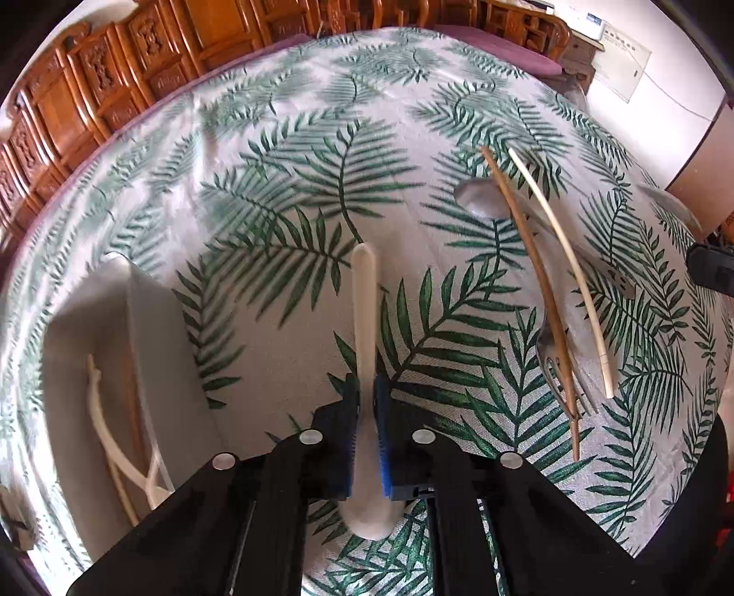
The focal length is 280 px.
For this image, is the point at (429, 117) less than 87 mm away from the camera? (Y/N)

N.

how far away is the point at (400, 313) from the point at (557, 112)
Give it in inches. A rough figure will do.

Approximately 14 in.

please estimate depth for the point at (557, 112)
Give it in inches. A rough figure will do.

Approximately 9 in.

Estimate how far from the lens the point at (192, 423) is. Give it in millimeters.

Approximately 110 mm.

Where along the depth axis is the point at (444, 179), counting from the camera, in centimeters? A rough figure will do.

Approximately 18 cm.

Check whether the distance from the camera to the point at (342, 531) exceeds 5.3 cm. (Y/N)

Y.

